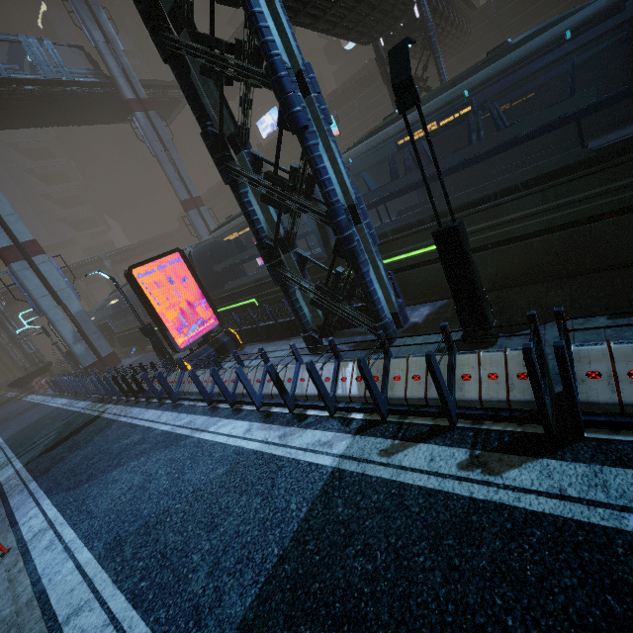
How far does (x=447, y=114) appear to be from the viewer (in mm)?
7395

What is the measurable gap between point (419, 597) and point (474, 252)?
7.58m

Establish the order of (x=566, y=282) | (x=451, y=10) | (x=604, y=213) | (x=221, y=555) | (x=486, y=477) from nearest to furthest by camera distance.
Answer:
(x=486, y=477)
(x=221, y=555)
(x=604, y=213)
(x=566, y=282)
(x=451, y=10)

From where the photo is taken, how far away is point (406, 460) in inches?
183

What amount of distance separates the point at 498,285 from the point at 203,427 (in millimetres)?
8900

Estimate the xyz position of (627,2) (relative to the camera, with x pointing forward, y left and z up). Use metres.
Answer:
(19.77, -19.43, 19.61)

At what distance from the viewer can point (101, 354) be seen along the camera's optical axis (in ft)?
76.1

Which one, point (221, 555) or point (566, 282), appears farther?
point (566, 282)

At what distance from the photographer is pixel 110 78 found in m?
27.7

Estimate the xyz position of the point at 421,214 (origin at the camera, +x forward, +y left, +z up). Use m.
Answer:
(8.79, -2.93, 2.84)

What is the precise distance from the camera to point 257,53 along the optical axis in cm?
739

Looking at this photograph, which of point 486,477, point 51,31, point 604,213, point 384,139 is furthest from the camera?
point 51,31

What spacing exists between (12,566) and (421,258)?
11.8 m

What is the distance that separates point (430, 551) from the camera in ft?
11.3

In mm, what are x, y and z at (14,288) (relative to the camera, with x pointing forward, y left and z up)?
(39844, 38038, 3549)

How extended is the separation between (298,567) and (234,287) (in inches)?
536

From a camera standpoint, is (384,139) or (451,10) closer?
(451,10)

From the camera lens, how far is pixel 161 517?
5879 millimetres

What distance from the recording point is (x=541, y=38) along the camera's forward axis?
21.9ft

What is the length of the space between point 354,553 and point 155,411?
31.8 ft

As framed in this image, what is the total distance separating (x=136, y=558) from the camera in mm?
5223

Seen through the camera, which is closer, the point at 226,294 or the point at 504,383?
the point at 504,383

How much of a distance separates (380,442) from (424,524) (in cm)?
156
